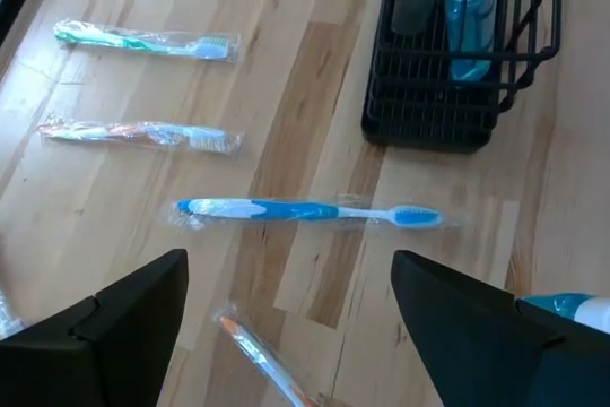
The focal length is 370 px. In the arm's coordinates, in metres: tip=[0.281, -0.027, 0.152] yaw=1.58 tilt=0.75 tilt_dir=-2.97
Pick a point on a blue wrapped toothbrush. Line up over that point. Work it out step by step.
Blue wrapped toothbrush: at (304, 211)
Where the gripper would land: (306, 318)
Offset right in the picture ≈ 0.003 m
Offset up in the picture ≈ 0.069 m
Picture right, in the arm's axes = (cos(yaw), sin(yaw)) = (cos(1.58), sin(1.58)) = (-0.009, 1.000)
Picture up, in the arm's axes = (-sin(yaw), cos(yaw)) = (-1.000, -0.009)
Move = offset right * picture right + offset up * picture up = 0.003 * (-0.009, 1.000) + 0.069 * (-1.000, -0.009) = (-0.069, 0.002) m
Target = tip + move = (0.281, -0.027) + (-0.069, 0.002) = (0.212, -0.025) m
Length of the move = sqrt((-0.069)^2 + 0.002^2) = 0.069 m
Lined up to begin with (within 0.02 m)? 0.069 >= 0.02, so no
